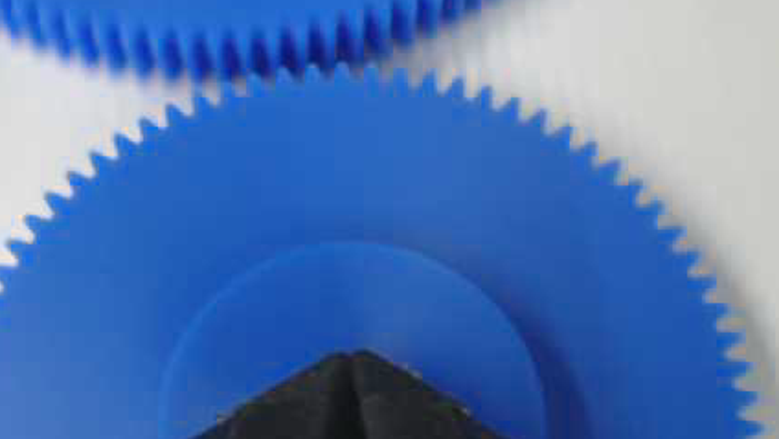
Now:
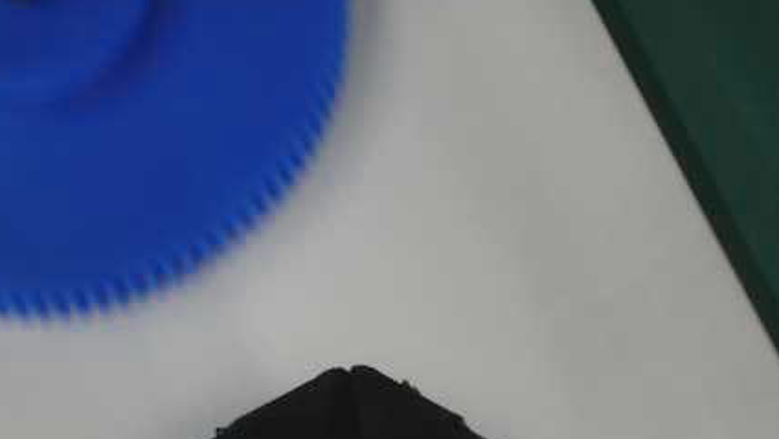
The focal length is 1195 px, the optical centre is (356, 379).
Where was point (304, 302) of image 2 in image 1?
out of view
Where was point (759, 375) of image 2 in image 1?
out of view
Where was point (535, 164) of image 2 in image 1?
out of view
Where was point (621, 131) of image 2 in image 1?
out of view
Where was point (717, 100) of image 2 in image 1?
out of view
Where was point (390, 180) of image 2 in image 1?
out of view
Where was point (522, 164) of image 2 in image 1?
out of view
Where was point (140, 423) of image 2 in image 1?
out of view
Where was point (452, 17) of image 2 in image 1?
out of view
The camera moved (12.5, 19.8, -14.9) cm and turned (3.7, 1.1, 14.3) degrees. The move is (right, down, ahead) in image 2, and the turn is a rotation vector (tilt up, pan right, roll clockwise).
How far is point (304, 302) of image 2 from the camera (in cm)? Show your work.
Same point in image 1: out of view, so can't triangulate
Depth ≈ 29.8 cm
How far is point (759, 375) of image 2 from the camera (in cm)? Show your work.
Same point in image 1: out of view, so can't triangulate
Depth ≈ 28.8 cm
